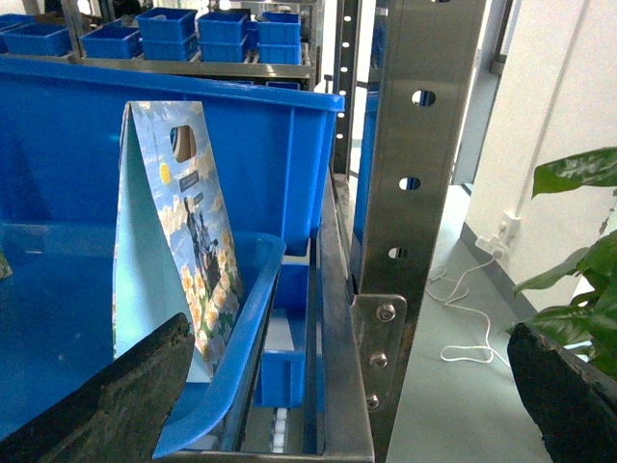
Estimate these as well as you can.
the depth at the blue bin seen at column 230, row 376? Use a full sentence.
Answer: The z-distance from the camera to the blue bin seen at column 230, row 376 is 7.7in.
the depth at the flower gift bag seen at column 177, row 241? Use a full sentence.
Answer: The z-distance from the camera to the flower gift bag seen at column 177, row 241 is 7.8in.
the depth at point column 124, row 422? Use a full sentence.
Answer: The z-distance from the camera to point column 124, row 422 is 2.8in.
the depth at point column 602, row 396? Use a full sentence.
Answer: The z-distance from the camera to point column 602, row 396 is 2.8in.
